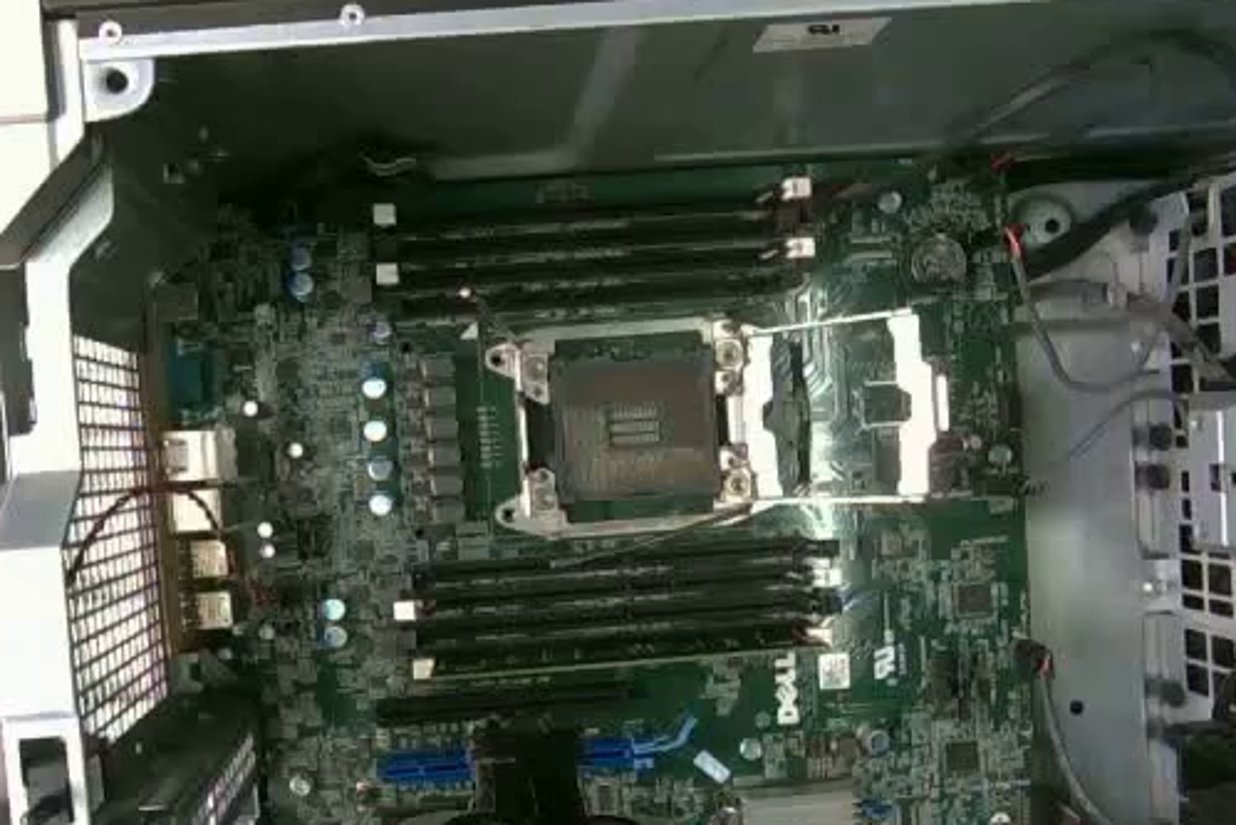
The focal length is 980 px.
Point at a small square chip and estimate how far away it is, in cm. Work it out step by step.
Position in the image: (637, 417)
Edge pixels: (556, 431), (717, 424)
Span in the image = sqrt((717 - 556)**2 + (431 - 424)**2) = 161 px
Actual span ~ 5.8 cm
Depth = focal length * actual span / span in the image = 980 * 5.8 / 161 = 35.3 cm
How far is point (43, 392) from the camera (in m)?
0.22
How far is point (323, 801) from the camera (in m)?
0.35
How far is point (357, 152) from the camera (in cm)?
31.6
